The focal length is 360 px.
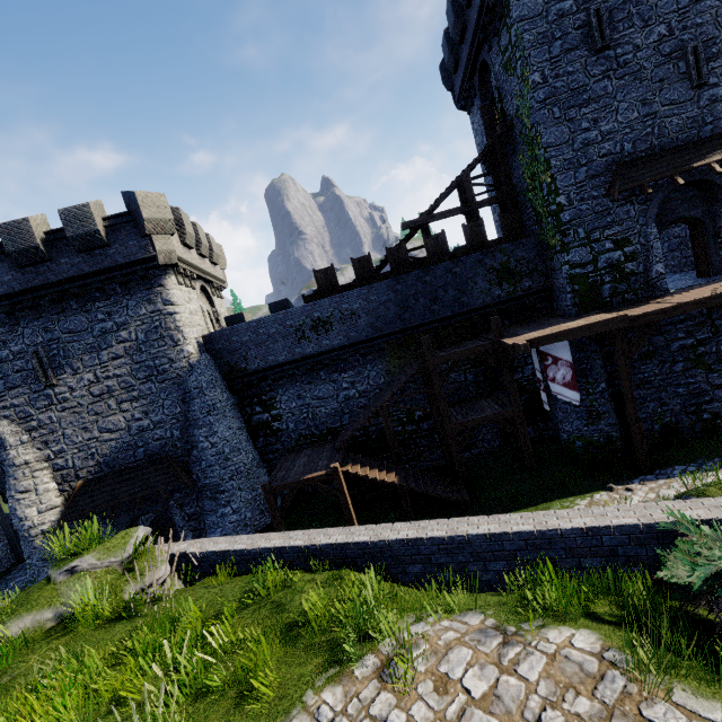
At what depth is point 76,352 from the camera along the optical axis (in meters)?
16.8

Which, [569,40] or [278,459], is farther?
[278,459]

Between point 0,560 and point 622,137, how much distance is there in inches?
1608

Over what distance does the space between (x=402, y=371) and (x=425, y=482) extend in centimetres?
600

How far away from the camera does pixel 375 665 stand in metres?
4.45

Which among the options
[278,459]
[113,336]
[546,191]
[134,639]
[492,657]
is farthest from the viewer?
[278,459]

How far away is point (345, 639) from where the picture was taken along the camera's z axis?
4.87 meters

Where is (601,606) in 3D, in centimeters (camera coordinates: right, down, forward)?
(327, 333, 489)

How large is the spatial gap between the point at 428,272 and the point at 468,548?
14.0 meters

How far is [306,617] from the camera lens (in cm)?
554

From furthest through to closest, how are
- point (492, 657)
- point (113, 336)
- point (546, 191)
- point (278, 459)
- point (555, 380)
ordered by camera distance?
point (278, 459), point (113, 336), point (546, 191), point (555, 380), point (492, 657)

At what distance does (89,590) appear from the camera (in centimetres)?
704

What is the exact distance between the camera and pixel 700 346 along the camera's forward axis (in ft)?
48.8

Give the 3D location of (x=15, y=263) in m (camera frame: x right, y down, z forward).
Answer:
(-14.84, -4.19, 15.49)

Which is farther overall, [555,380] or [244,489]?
[244,489]

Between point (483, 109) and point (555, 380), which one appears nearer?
point (555, 380)

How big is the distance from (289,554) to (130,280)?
15.2 meters

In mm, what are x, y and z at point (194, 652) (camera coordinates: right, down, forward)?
(-2287, 4008, 4961)

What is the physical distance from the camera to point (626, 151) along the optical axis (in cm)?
1470

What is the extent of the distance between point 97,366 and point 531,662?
1958 centimetres

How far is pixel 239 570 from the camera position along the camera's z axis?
820 centimetres

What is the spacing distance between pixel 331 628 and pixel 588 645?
128 inches

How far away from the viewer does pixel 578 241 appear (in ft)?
50.7
